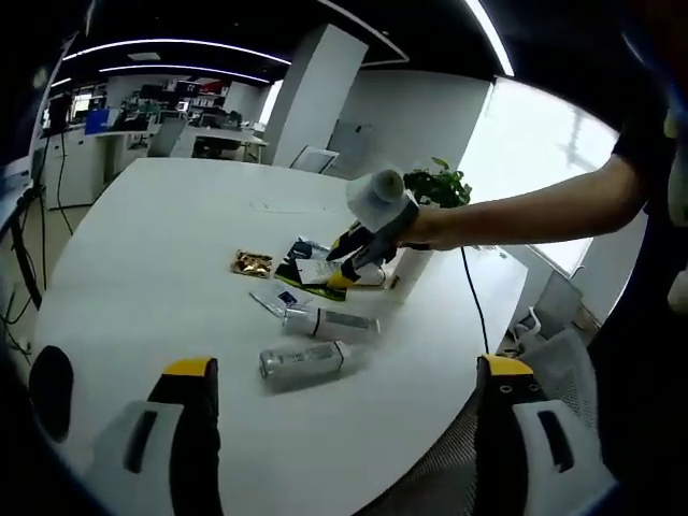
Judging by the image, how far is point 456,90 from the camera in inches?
84.63

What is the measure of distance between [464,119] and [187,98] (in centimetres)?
509.6

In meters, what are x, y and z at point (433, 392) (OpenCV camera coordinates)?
(0.110, 0.177, 0.243)

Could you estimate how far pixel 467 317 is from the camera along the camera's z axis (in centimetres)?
43.6

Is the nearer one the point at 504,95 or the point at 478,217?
the point at 478,217

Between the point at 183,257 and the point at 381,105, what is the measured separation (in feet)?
12.268

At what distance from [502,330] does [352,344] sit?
418 millimetres

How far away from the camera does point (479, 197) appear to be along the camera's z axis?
223.5cm

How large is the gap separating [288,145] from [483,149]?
2429mm

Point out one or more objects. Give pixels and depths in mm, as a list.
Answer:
- white table [160, 247]: 280 mm
- potted plant [440, 185]: 1001 mm

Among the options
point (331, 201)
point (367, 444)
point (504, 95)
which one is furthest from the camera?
point (504, 95)

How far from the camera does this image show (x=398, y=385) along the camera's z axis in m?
0.243

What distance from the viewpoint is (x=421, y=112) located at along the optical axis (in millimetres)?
2568

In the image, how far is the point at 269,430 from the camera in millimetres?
149

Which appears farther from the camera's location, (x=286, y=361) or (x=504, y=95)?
(x=504, y=95)

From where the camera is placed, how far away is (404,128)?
2795 millimetres

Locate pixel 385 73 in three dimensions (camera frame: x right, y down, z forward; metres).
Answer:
(0.616, -3.110, 2.883)

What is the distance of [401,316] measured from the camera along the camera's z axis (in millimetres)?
369
